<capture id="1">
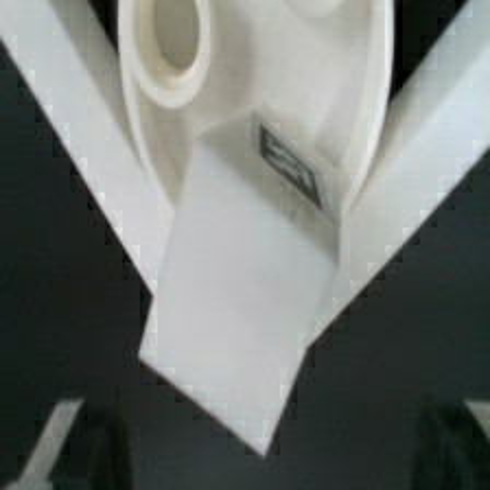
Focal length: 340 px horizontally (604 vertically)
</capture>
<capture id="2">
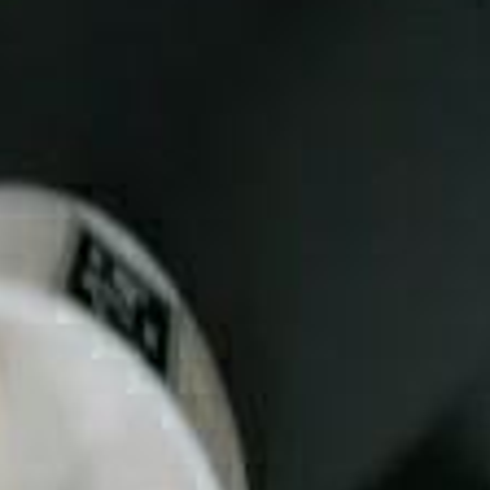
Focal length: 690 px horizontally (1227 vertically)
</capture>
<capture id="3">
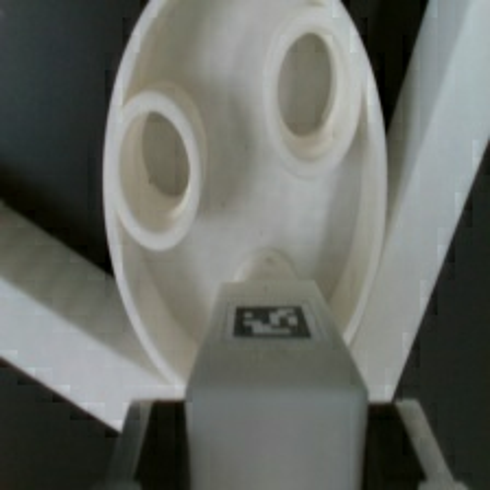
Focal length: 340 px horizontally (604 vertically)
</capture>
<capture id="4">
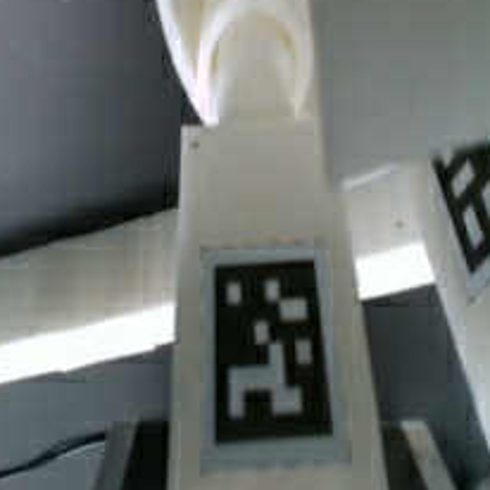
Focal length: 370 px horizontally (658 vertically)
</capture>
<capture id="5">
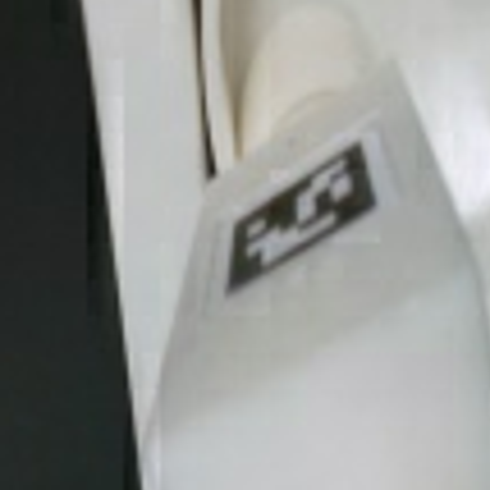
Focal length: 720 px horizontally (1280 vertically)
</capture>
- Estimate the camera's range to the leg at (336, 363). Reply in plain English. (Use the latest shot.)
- The image puts the leg at (336, 363) at a depth of 8 cm.
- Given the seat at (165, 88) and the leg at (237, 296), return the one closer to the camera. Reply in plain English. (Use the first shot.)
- Depth-wise, of the seat at (165, 88) and the leg at (237, 296), the nearer is the leg.
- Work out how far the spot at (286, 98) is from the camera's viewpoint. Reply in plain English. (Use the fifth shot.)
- The depth at the spot at (286, 98) is 17 cm.
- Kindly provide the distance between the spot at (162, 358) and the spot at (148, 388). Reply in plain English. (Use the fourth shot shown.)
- Straight-line distance, the spot at (162, 358) to the spot at (148, 388): 3 cm.
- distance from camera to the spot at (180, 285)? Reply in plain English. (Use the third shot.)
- The distance from the camera to the spot at (180, 285) comes out to 16 cm.
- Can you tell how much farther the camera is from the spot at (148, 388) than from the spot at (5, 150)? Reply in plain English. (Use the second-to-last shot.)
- From the camera, the spot at (148, 388) is more distant than the spot at (5, 150) by 12 cm.
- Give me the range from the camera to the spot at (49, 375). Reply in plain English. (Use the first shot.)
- The distance from the camera to the spot at (49, 375) comes out to 20 cm.
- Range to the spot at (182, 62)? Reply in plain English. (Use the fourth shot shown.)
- The spot at (182, 62) appears at a camera distance of 10 cm.
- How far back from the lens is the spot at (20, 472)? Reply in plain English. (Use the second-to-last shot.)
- The camera is separated from the spot at (20, 472) by 35 cm.
